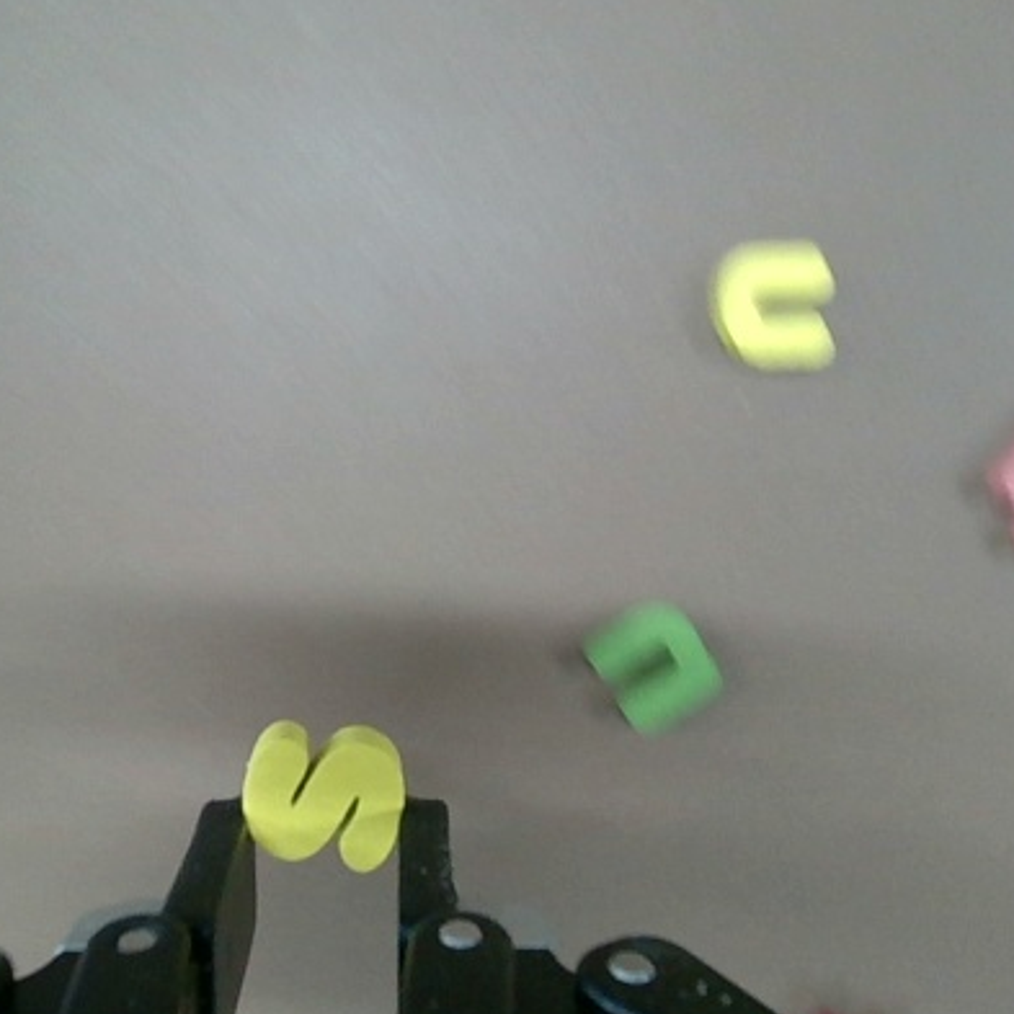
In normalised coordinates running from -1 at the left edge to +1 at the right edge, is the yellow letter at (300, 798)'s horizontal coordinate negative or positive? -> Negative
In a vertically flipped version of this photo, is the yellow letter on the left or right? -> Left
